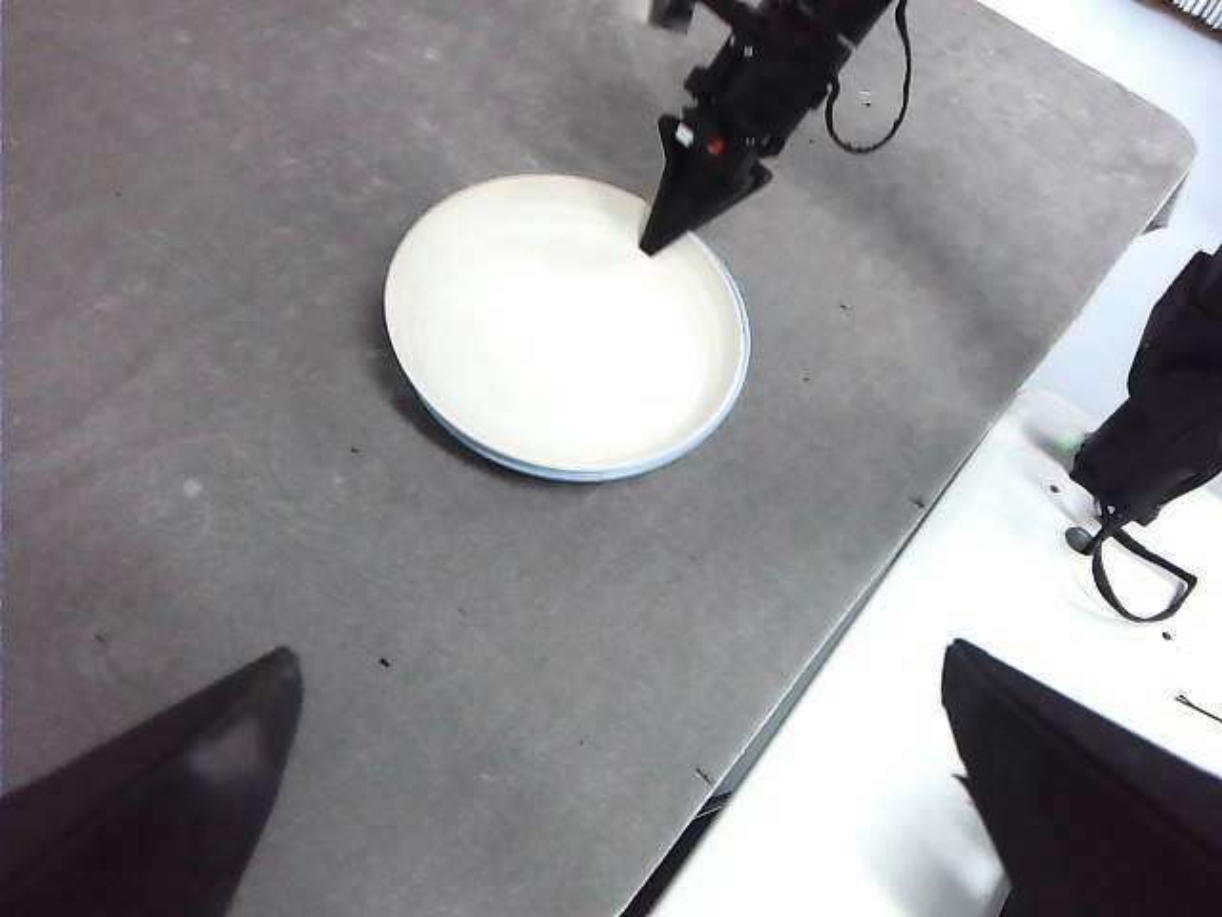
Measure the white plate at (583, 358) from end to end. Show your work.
True size ≈ 21.7 cm
Endpoints: (388, 327), (747, 327)
Size in pixels = 747 − 388 = 359 px
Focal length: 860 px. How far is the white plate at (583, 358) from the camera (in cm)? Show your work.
Distance from the camera = focal length × true size ÷ size in pixels = 860 × 21.7 ÷ 359 = 52.0 cm
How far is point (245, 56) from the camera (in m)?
0.640
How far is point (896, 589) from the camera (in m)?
0.489
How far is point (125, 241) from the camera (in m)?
0.522
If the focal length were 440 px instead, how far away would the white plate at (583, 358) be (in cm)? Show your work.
Distance from the camera = focal length × true size ÷ size in pixels = 440 × 21.7 ÷ 359 = 26.6 cm
